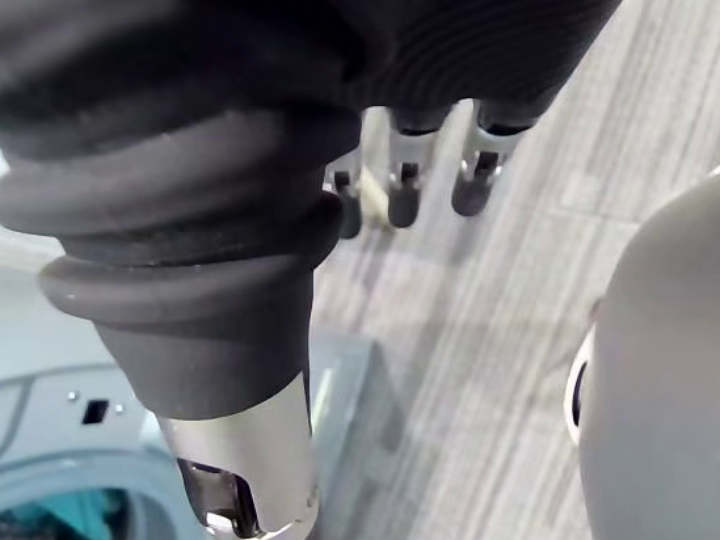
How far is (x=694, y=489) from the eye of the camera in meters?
0.12

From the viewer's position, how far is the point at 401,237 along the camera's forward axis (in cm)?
67.4

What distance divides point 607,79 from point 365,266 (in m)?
0.47

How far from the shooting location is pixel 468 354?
59.9cm

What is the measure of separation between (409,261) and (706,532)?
1.815 feet

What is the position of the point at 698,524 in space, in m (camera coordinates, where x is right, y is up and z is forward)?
(0.103, -0.078, 0.119)

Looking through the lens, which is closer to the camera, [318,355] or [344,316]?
[318,355]

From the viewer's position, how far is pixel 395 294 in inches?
26.00

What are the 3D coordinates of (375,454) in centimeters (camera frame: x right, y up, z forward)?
(2.6, -29.1, 62.6)

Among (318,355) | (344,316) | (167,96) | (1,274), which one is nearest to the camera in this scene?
(167,96)

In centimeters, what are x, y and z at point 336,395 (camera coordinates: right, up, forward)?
(-3.4, -18.7, 58.9)

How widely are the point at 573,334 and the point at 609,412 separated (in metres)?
0.44

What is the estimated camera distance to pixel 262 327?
6.3 centimetres

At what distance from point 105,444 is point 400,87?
317mm

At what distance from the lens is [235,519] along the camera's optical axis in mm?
74

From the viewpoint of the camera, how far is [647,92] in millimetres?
568

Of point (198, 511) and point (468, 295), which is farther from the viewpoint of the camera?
point (468, 295)

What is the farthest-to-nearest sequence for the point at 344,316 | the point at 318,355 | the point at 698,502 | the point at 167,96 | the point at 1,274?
the point at 344,316 > the point at 318,355 > the point at 1,274 > the point at 698,502 > the point at 167,96

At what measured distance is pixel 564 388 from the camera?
1.785ft

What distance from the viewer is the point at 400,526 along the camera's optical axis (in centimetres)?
59.2

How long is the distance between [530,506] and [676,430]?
0.50m

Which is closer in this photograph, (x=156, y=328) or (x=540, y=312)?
(x=156, y=328)

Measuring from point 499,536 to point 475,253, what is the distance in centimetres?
39.7
